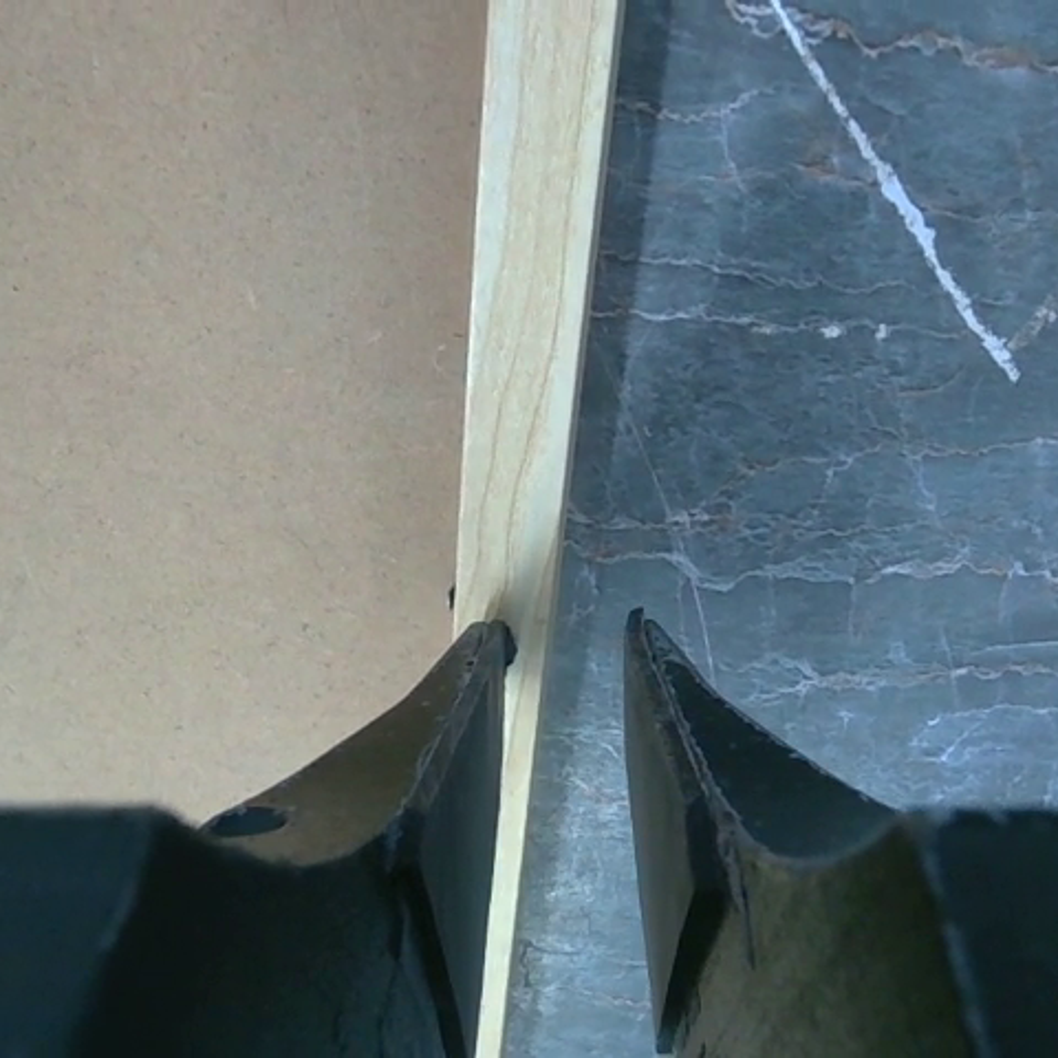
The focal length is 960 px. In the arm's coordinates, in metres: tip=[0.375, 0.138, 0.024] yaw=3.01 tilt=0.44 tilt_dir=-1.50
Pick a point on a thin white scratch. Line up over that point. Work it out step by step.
Thin white scratch: at (891, 188)
Going straight down, the gripper lands at: (572, 589)
Error right in the picture ≈ 0.044 m
Error up in the picture ≈ 0.065 m
Picture right, in the arm's axes = (cos(yaw), sin(yaw)) = (cos(3.01), sin(3.01)) = (-0.991, 0.131)
Picture up, in the arm's axes = (-sin(yaw), cos(yaw)) = (-0.131, -0.991)
Move = error right × picture right + error up × picture up = 0.044 × (-0.991, 0.131) + 0.065 × (-0.131, -0.991) = (-0.052, -0.059) m
Goal = tip + move = (0.375, 0.138) + (-0.052, -0.059) = (0.323, 0.079) m
Distance to move = √((-0.052)² + (-0.059)²) = 0.079 m
Lined up before moving (within 0.02 m)? 0.079 ≥ 0.02, so no
